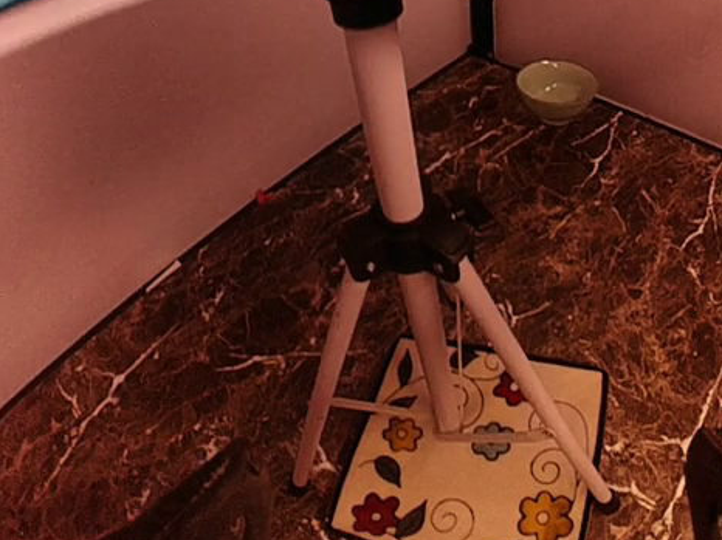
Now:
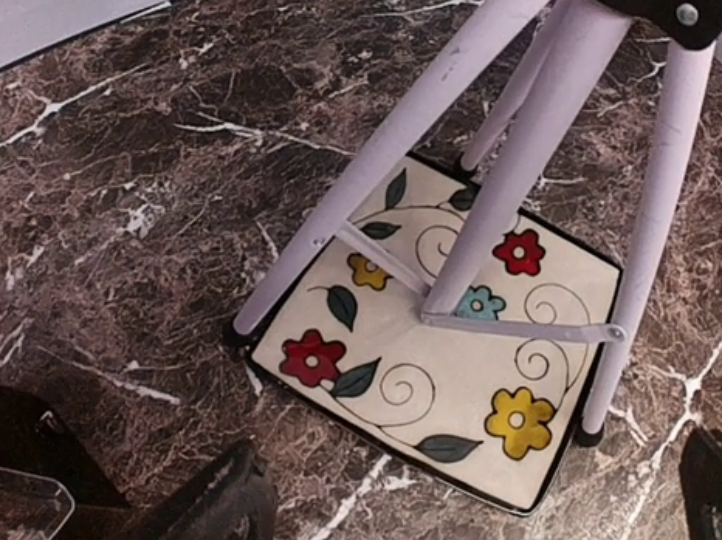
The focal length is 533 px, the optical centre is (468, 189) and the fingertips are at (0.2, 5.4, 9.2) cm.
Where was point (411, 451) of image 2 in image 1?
out of view
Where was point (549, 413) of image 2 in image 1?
[567, 506]
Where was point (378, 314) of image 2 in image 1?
[417, 469]
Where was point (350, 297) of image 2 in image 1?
[393, 462]
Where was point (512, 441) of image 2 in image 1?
[543, 535]
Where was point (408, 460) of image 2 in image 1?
out of view
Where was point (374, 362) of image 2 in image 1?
[422, 505]
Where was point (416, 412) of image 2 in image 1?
[462, 533]
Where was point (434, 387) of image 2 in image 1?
[472, 511]
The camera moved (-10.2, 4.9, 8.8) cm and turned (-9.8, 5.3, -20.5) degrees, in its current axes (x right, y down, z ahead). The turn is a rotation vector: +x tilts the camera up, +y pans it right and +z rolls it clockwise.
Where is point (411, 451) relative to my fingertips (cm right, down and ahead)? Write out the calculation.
In image 1: out of view, so can't triangulate
Depth: about 29.6 cm
Right of the camera: about -3.5 cm
Down from the camera: about 15.9 cm
From the fingertips = (right, down, depth) - fingertips = (-3.5, 15.9, 29.6) - (0.2, 5.4, 9.2) = (-3.7, 10.5, 20.4) cm
If I closed now, would that point be between the fingertips? no
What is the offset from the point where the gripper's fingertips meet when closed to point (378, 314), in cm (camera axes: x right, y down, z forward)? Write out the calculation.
In image 1: (417, 469)
Lens distortion: too large to triangulate
Depth: about 34.9 cm
Right of the camera: about -6.1 cm
Down from the camera: about 8.5 cm
From the fingertips = (right, down, depth) - fingertips = (-6.1, 8.5, 34.9) - (0.2, 5.4, 9.2) = (-6.3, 3.1, 25.7) cm
If I closed now, would that point be between the fingertips? no
